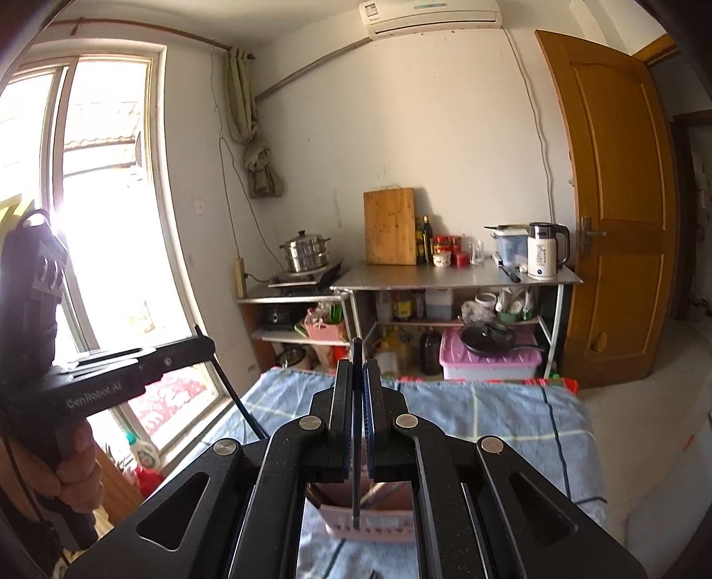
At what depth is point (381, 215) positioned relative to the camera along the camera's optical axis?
5.066 feet

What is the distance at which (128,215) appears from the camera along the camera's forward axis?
80.05 inches

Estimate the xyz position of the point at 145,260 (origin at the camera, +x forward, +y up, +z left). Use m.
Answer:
(2.547, 0.456, 2.487)

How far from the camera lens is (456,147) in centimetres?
128.9

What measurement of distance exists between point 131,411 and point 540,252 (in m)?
2.039

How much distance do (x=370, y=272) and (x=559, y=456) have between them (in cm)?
128.3

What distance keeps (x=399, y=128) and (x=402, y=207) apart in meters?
0.485

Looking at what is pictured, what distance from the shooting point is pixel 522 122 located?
1.081 m

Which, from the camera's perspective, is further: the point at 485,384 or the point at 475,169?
the point at 475,169

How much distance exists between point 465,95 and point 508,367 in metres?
1.483

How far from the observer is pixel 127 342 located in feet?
9.250

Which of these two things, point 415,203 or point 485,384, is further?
point 415,203

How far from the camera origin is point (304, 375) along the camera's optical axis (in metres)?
0.696

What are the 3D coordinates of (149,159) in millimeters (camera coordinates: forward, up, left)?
(1012, 743, 1092)

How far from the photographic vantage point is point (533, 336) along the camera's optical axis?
126.7 centimetres

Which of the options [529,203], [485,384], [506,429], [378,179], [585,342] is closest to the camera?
[506,429]

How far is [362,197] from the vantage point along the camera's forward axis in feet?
5.216
